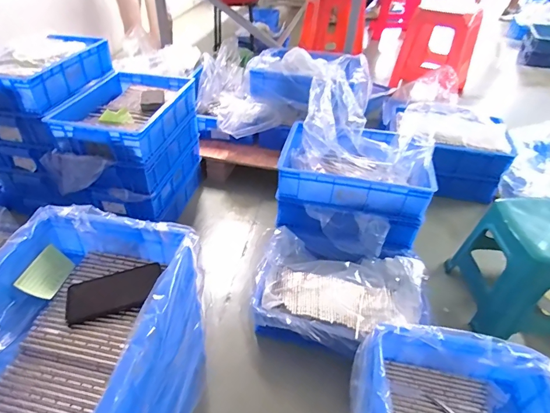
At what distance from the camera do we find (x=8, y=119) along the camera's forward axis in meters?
0.991

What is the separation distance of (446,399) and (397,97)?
4.850 ft

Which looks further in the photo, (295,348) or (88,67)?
(88,67)

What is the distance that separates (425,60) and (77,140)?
6.894ft

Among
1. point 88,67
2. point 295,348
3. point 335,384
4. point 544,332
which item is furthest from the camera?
point 88,67

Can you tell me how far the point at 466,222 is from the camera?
1.266 m

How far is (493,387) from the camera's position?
755mm

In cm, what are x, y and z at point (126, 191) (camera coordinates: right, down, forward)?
(-44.8, -4.6, 104.3)

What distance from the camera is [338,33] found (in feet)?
8.209

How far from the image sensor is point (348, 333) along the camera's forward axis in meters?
0.830

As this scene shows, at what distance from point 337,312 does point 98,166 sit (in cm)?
74.8

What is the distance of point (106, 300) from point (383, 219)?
714mm

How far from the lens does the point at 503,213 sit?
0.946 m

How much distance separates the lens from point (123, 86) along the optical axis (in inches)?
48.74

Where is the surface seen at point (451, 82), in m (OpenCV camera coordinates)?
(0.793, -0.560, 1.692)

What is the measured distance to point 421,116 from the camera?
55.61 inches

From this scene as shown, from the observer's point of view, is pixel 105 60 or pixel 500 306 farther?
pixel 105 60

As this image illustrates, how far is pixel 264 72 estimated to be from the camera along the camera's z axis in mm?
1356

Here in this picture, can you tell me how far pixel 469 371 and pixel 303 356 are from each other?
0.339 m

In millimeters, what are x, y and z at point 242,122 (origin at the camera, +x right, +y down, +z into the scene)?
(-127, -316, 1342)

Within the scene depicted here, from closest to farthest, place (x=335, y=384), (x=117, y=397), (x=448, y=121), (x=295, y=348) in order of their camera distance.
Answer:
(x=117, y=397)
(x=335, y=384)
(x=295, y=348)
(x=448, y=121)

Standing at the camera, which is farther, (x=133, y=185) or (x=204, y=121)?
(x=204, y=121)

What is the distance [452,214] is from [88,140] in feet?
4.035
